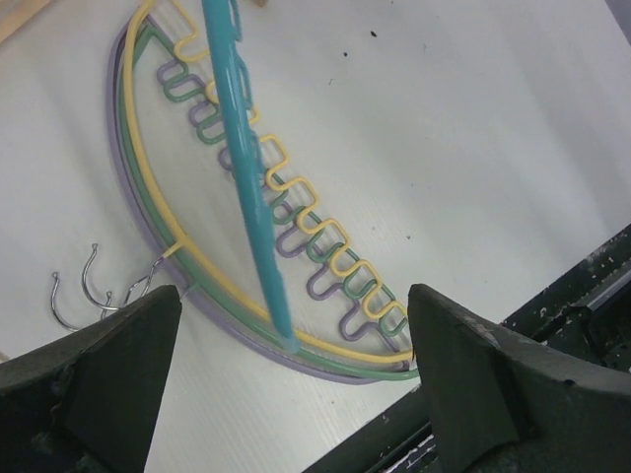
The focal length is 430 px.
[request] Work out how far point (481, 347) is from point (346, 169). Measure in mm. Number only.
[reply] 349
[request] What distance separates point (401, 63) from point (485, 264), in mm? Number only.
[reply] 241
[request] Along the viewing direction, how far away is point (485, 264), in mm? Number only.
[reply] 467
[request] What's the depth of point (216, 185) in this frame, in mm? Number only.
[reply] 375
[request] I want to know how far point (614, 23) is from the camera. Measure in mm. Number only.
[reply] 647
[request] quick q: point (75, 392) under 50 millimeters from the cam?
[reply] no
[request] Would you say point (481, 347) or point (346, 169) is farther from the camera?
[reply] point (346, 169)
